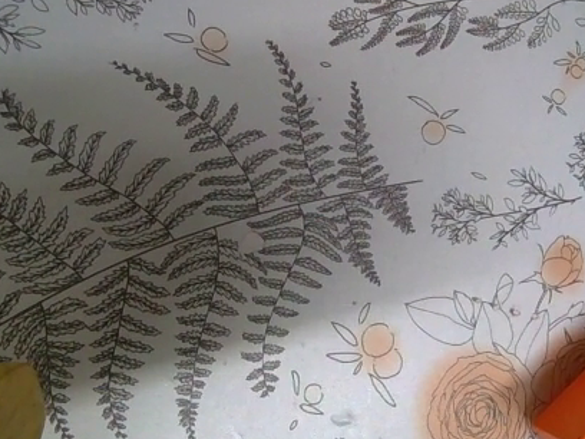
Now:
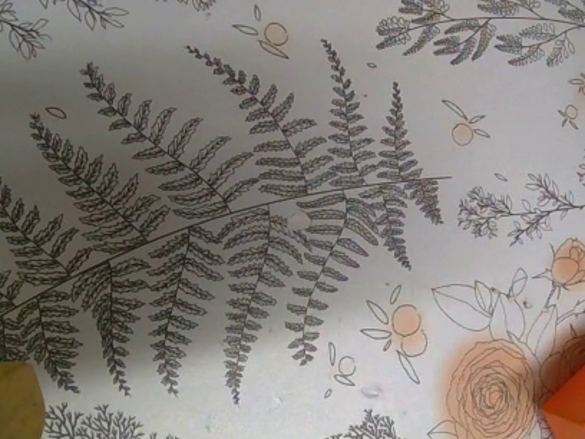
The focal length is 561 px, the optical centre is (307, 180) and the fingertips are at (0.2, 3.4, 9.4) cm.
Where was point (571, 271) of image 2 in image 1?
[563, 272]
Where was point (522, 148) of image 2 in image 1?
[503, 141]
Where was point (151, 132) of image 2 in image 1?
[79, 160]
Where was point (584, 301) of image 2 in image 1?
[579, 304]
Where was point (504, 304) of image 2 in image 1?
[489, 313]
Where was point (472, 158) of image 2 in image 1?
[445, 157]
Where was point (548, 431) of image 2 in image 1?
out of view
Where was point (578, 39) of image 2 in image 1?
[563, 14]
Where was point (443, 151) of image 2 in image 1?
[412, 152]
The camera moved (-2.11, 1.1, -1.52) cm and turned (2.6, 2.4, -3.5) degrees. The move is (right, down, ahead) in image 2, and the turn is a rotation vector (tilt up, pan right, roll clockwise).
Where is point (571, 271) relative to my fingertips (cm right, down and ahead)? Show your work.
Match in image 1: (563, 272)
Lens distortion: small
With the camera's turn undone = (563, 272) rotated by (-2.6, -2.4, 3.5) degrees = (531, 311)
Disparity in x = 531 - 571 = -40 px
Pixels from centre = 531 - 307 = 224 px
Depth = (focal length * move right - pixels from centre * move ahead) / disparity = (561 * (-2.11) - 224 * (-1.52)) / (-40) = (-1183.71 - (-340.48)) / (-40) = -843.23 / (-40) = 21.1 cm
Right of the camera ~ 10.0 cm
Down from the camera ~ 3.5 cm
Offset = (right, down, depth) - fingertips = (10.0, 3.5, 21.1) - (0.2, 3.4, 9.4) = (9.8, 0.1, 11.7) cm
Between the fingers? no
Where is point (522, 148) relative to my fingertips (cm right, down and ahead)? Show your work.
Match in image 1: (503, 141)
Lens distortion: small
With the camera's turn undone = (503, 141) rotated by (-2.6, -2.4, 3.5) degrees = (478, 178)
Disparity in x = 478 - 522 = -44 px
Pixels from centre = 478 - 307 = 171 px
Depth = (focal length * move right - pixels from centre * move ahead) / disparity = (561 * (-2.11) - 171 * (-1.52)) / (-44) = (-1183.71 - (-259.92)) / (-44) = -923.79 / (-44) = 21.0 cm
Right of the camera = (x - centre x) * depth / focal length = (522 - 307) * 21.0 / 561 = 8.0 cm
Down from the camera = (y - centre y) * depth / focal length = (148 - 180) * 21.0 / 561 = -1.2 cm
Offset = (right, down, depth) - fingertips = (8.0, -1.2, 21.0) - (0.2, 3.4, 9.4) = (7.8, -4.6, 11.6) cm
Between the fingers? no
